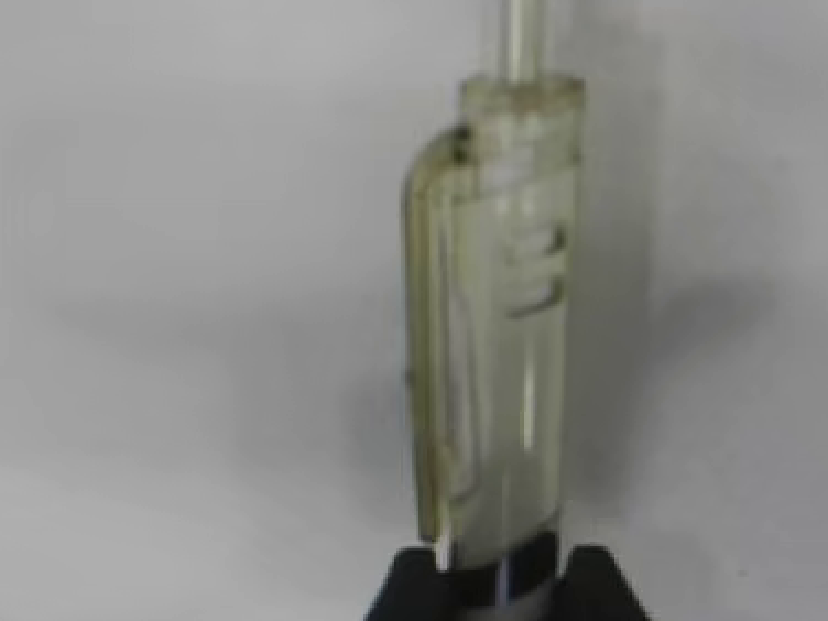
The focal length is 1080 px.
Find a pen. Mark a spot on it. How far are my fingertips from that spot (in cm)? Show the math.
Where the fingertips would meet: pixel (496, 579), depth ≈ 12.1 cm
Pen: pixel (507, 395), depth ≈ 9.7 cm
Ahead = object depth - fingertip depth = 9.7 - 12.1 = -2.4 cm
Right of the fingertips ≈ 0.1 cm
Down from the fingertips ≈ -2.2 cm
Total distance = √(ahead² + right² + down²) = √((-2.4)² + 0.1² + (-2.2)²) = 3.3 cm
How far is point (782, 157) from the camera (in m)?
0.11
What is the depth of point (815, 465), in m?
0.12
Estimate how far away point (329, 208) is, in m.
0.12
